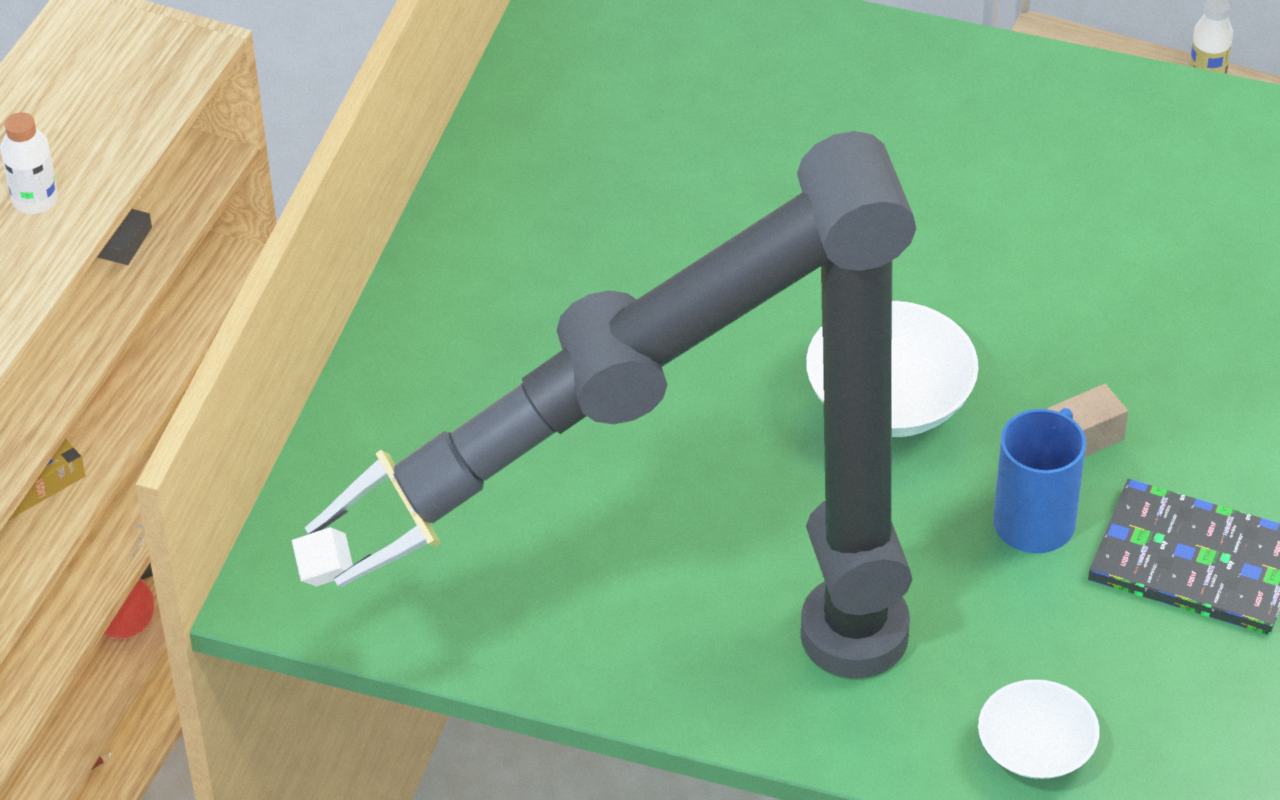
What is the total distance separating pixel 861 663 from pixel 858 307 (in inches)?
17.50

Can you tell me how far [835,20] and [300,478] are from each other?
819 mm

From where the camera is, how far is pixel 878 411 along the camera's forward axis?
113.39 inches

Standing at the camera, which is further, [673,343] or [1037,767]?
[1037,767]

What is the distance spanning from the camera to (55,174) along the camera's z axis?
3.600 metres

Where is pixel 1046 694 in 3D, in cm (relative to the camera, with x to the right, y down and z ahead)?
(35.8, 26.0, 308.0)

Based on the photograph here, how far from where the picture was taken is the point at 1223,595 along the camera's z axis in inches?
124.26

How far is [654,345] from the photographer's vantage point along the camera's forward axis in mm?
2798

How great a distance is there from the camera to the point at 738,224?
137.64 inches

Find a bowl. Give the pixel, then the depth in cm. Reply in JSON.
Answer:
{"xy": [1038, 729], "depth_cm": 307.3}

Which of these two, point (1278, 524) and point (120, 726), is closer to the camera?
point (1278, 524)

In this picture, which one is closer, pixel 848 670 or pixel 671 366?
pixel 848 670

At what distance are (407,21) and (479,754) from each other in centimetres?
106.9

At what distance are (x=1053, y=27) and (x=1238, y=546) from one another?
4.785ft

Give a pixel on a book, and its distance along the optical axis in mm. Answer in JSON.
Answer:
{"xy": [1192, 556], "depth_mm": 3187}

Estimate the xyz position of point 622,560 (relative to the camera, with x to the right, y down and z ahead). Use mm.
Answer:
(-16, 148, 3212)

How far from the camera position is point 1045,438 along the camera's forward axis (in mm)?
3201

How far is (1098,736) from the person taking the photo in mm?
3038

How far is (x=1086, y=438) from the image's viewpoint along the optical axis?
10.715 feet
